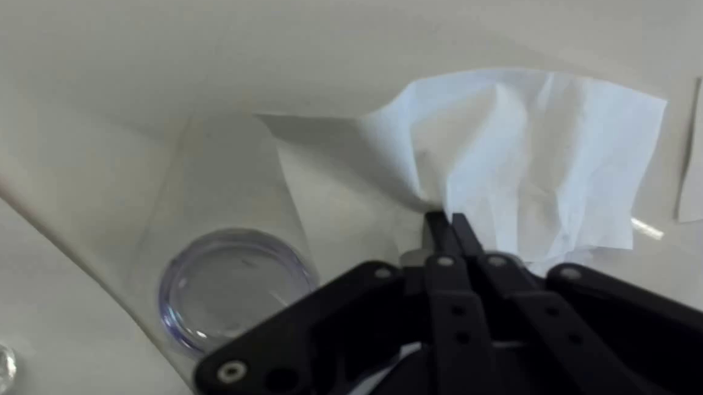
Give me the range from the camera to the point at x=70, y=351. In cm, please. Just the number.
23.5
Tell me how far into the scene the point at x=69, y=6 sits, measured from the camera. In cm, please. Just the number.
18.4
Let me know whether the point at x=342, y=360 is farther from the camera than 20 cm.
no
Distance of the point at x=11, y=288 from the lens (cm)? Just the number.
21.9
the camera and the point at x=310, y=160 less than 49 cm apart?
yes
